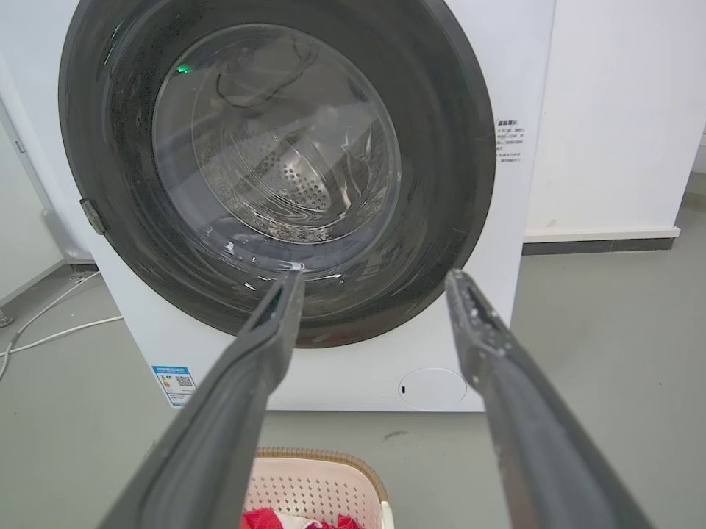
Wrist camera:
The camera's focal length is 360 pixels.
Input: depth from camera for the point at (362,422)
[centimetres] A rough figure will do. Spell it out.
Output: sixty-nine centimetres
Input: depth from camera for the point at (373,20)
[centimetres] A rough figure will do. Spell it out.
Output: thirty-three centimetres
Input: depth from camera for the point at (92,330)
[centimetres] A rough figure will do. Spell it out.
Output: one hundred five centimetres
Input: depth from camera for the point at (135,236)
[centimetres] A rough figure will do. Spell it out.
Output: forty-eight centimetres
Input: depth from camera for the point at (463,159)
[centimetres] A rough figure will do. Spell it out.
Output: thirty-seven centimetres
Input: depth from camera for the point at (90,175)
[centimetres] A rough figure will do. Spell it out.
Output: forty-four centimetres
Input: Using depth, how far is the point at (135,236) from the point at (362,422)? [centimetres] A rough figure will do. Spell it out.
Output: fifty centimetres
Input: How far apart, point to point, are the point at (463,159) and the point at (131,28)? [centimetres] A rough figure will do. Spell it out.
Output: thirty-six centimetres
